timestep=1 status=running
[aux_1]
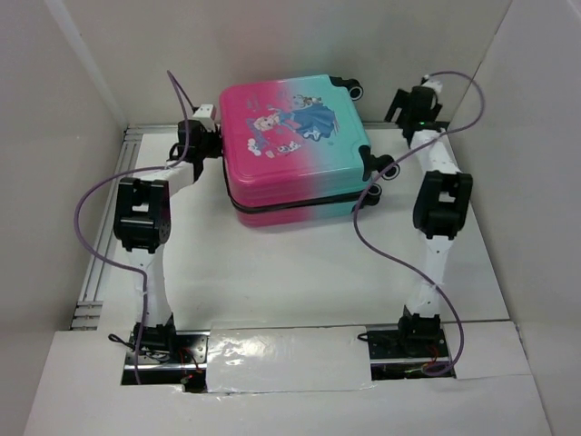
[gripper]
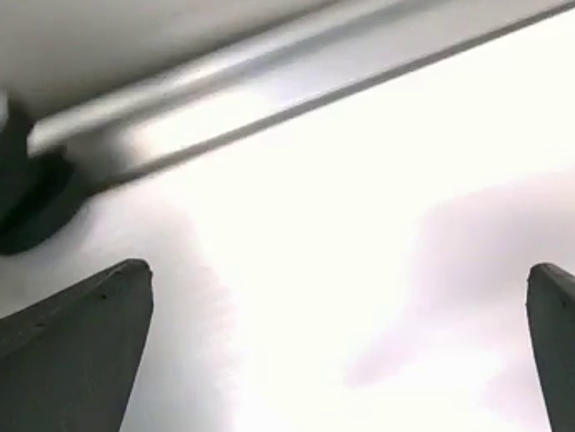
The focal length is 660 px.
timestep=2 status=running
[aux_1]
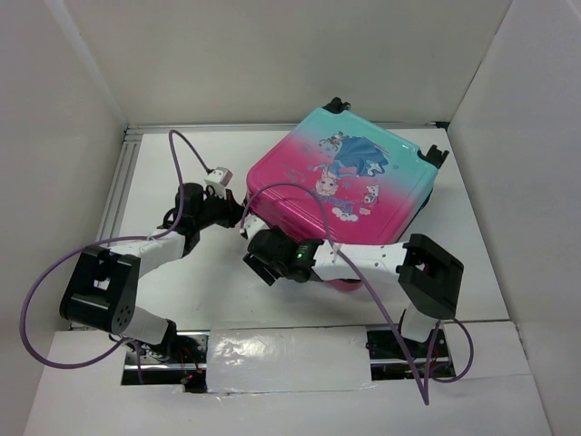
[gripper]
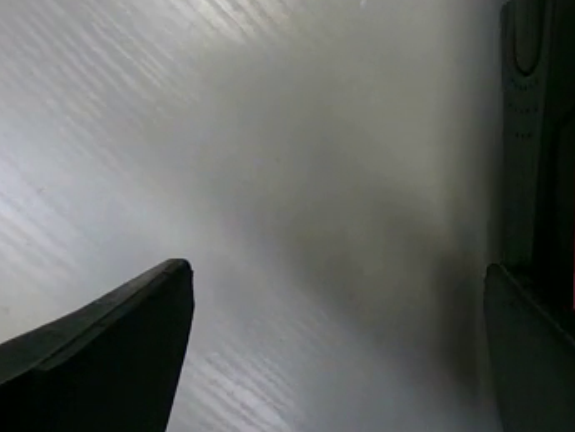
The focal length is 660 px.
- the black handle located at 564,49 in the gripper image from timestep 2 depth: 12.1 centimetres
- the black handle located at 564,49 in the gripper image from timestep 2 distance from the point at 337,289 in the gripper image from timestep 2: 11.3 centimetres
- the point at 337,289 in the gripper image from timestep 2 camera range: 21.1 centimetres
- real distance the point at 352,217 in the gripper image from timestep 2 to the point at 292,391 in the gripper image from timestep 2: 6.1 centimetres
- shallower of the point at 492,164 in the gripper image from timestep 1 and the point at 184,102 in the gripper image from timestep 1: the point at 492,164 in the gripper image from timestep 1
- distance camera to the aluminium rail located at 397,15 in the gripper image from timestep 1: 29.3 centimetres
